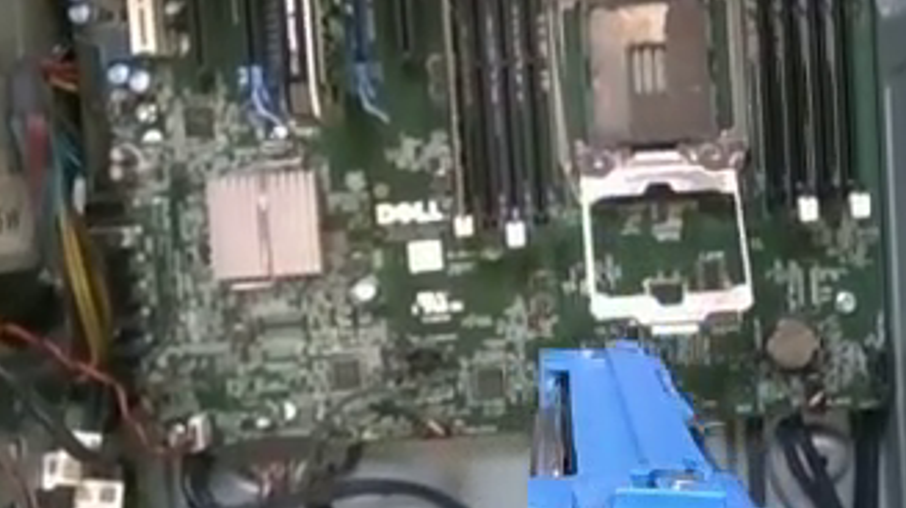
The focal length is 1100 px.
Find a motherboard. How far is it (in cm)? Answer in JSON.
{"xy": [468, 4], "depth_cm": 44.0}
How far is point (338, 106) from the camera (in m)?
0.445
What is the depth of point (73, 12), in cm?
43.9
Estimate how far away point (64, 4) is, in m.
0.443
